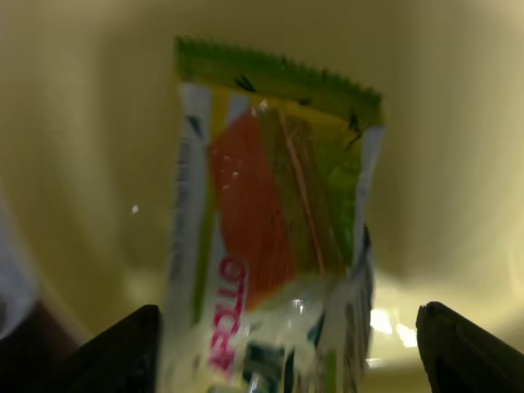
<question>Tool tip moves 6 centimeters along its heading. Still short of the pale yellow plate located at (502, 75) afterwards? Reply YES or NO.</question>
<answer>NO</answer>
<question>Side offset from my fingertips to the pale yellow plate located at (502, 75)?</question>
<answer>Around 55 millimeters to the right.</answer>
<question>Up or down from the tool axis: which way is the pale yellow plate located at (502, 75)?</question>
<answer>The gripper should go up.</answer>
